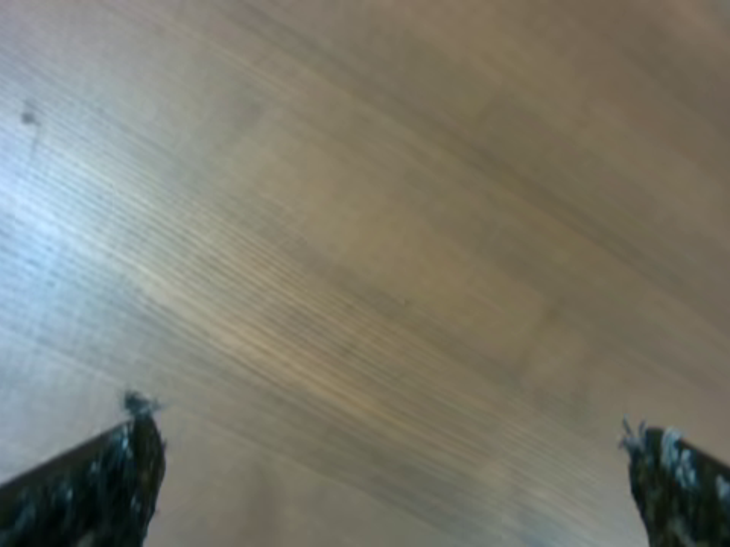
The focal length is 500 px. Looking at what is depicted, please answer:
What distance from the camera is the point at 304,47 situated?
239 mm

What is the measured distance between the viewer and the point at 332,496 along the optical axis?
19.4 centimetres

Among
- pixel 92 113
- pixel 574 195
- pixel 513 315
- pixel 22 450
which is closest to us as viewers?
pixel 22 450

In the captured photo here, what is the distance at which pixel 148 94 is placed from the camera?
0.213 m

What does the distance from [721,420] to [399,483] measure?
191 millimetres

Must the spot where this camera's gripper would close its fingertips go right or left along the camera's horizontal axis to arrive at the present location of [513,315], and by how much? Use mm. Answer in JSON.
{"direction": "right", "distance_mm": 65}

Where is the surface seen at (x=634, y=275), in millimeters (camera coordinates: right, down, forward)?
(150, 1, 262)

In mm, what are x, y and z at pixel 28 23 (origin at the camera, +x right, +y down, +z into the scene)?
(-134, -100, 207)

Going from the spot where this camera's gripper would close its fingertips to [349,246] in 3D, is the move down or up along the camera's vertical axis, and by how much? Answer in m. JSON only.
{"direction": "up", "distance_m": 0.046}

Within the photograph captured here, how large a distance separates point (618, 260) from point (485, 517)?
153mm

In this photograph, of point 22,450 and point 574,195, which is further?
point 574,195

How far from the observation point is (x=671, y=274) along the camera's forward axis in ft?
0.886

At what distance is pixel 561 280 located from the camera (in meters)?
0.248

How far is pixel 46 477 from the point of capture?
7.1 cm

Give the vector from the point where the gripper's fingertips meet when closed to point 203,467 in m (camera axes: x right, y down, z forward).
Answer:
(-0.066, 0.037, 0.090)

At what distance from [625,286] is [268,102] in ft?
0.678

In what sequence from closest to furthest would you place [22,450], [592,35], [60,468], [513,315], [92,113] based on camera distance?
[60,468] → [22,450] → [92,113] → [513,315] → [592,35]

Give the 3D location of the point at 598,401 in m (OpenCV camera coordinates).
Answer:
(0.116, 0.064, 0.236)

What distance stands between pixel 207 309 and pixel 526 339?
14.5 centimetres

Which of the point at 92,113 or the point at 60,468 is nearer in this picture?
the point at 60,468

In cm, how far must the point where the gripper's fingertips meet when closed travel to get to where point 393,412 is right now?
11.6

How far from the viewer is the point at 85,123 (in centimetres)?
20.3

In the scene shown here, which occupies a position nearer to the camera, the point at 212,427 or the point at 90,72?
the point at 212,427

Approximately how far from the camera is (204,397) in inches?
7.50

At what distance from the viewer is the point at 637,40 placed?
0.312 metres

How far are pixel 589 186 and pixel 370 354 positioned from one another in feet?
0.526

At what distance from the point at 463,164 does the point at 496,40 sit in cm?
8.6
